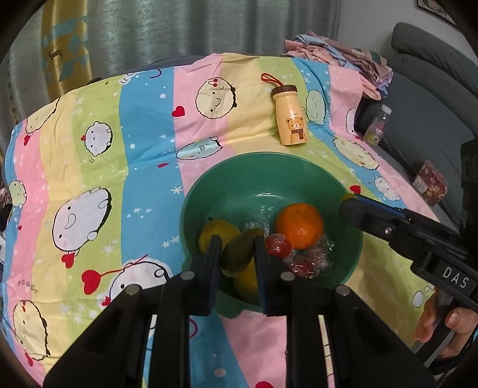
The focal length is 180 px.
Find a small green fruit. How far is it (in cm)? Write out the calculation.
Location: (239, 257)
Edge pixels: (226, 275), (250, 229)
Apparent size = √((250 - 226)² + (275 - 229)²) = 52 px
Actual size ≈ 3.4 cm
Distance = focal length · actual size / apparent size = 180 · 3.4 / 52 = 11.8 cm
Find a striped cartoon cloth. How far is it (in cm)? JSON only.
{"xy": [119, 149], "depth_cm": 33.1}
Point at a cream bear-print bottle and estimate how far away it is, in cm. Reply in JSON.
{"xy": [291, 119], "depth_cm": 36.8}
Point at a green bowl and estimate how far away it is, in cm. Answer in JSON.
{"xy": [269, 158], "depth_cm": 25.8}
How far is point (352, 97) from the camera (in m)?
0.445
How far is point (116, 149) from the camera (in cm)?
32.8
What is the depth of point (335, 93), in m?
0.450
